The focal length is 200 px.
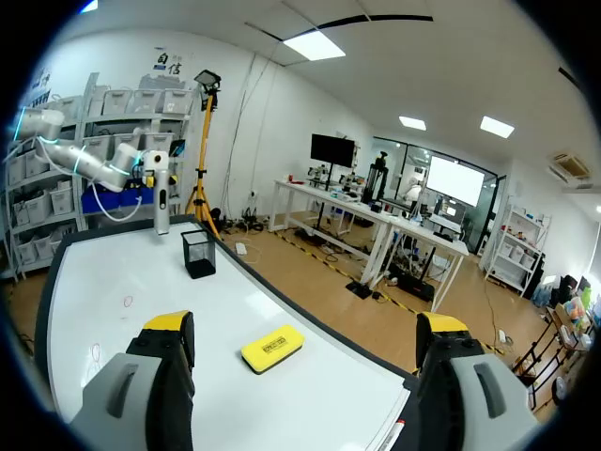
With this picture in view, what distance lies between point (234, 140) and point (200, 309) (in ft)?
8.65

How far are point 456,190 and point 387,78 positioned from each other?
208.6cm

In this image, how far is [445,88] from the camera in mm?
1770

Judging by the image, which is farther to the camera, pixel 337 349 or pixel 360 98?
pixel 360 98

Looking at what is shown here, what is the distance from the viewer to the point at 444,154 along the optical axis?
421.3cm

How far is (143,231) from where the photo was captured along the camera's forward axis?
0.56 meters

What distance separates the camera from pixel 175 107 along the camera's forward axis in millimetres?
1209

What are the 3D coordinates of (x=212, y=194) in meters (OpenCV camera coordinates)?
(-1.274, -0.493, 2.481)

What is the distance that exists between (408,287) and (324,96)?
12.301 ft

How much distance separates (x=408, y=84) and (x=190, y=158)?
331.7cm

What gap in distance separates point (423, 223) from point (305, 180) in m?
2.35

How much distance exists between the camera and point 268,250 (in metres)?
2.30

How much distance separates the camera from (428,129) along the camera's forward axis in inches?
144.30

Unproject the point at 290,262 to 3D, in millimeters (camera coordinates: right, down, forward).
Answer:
(-162, 356, 2140)

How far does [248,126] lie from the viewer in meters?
2.50

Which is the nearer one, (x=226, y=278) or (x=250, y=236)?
(x=226, y=278)

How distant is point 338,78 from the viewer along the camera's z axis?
105.74 inches

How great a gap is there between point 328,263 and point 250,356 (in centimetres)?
206.0

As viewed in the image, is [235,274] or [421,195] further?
[421,195]

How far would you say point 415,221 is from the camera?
1741 millimetres

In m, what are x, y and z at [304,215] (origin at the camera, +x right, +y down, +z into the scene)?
(-0.015, -0.285, 3.929)

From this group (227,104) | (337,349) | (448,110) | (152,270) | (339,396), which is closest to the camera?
(339,396)

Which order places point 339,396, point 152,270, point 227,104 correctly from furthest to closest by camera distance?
1. point 227,104
2. point 152,270
3. point 339,396
